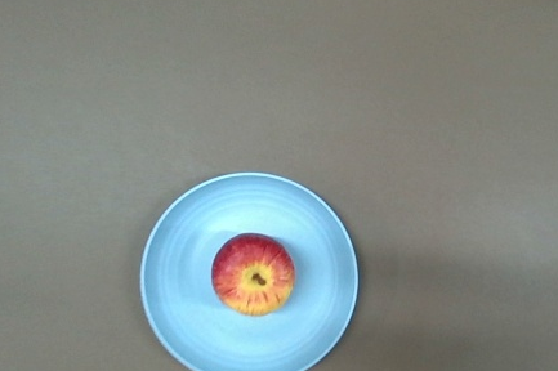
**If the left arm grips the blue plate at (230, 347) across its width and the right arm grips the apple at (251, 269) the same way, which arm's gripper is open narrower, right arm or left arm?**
Right arm.

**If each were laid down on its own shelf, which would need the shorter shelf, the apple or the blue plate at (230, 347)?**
The apple.

